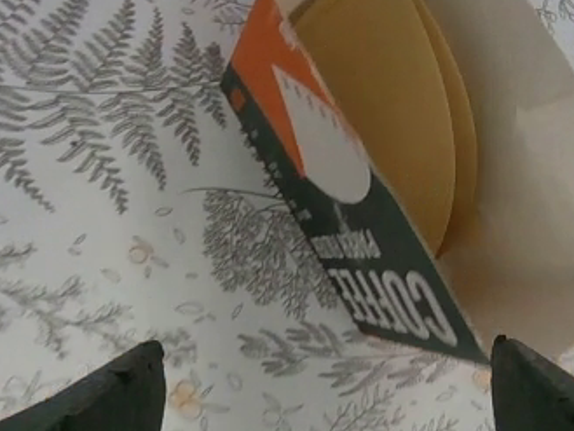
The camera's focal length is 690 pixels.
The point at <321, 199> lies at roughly 25.7 cm from the camera.
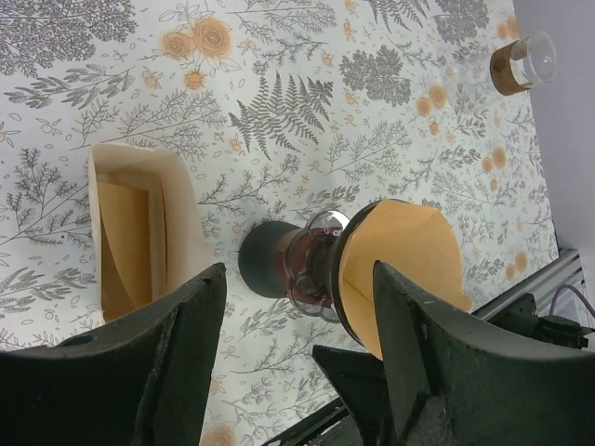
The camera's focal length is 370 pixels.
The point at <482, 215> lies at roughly 63.2 cm from the camera.
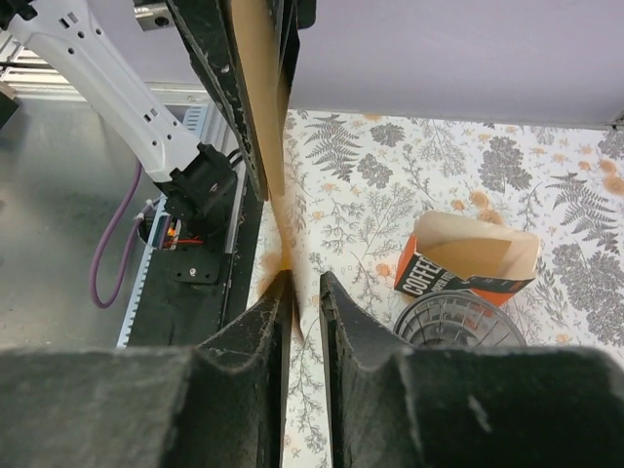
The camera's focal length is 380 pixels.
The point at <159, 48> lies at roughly 67.7 cm from the camera.
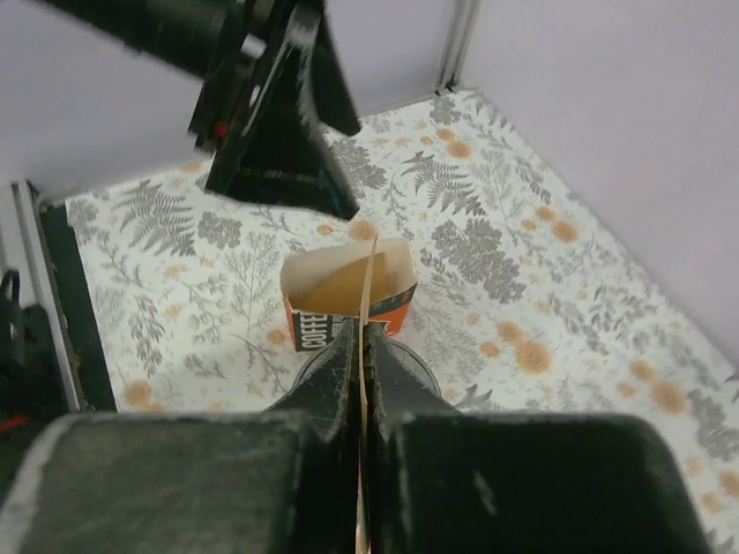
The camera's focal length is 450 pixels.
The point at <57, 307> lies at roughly 54.2 cm from the camera.
